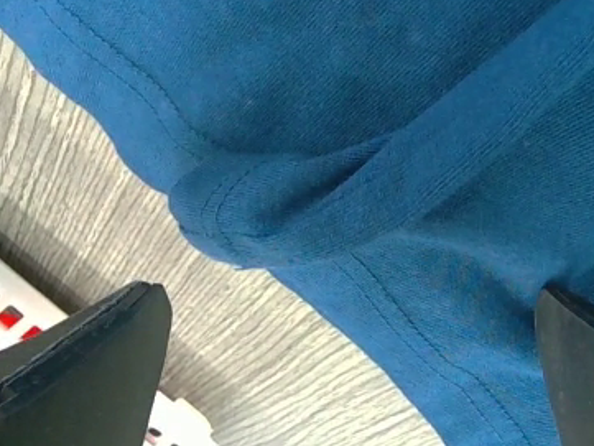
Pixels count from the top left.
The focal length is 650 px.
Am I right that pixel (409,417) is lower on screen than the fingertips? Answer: Yes
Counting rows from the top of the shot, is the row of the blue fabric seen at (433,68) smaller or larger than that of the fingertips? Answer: Smaller
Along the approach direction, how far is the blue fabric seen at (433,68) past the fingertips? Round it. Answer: 1 in
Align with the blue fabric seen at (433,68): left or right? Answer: Right
